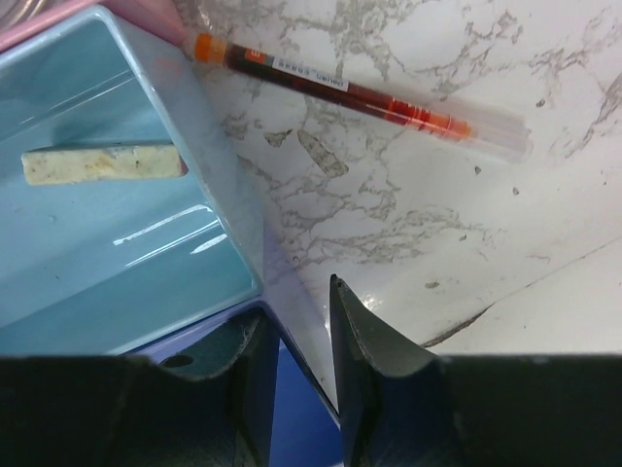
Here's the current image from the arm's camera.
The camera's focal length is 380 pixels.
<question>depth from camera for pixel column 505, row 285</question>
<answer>Pixel column 505, row 285 sits about 7.7 inches away.</answer>
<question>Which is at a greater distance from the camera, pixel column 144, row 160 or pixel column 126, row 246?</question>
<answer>Pixel column 126, row 246.</answer>
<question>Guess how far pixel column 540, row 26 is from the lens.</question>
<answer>Its depth is about 6.0 inches.</answer>
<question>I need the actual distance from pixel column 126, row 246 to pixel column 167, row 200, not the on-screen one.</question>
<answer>roughly 1.3 inches</answer>
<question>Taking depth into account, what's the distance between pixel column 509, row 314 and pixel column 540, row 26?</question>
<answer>That's roughly 5.4 inches.</answer>
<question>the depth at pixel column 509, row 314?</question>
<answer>Approximately 7.9 inches.</answer>
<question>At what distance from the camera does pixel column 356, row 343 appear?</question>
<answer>Somewhere near 3.3 inches.</answer>
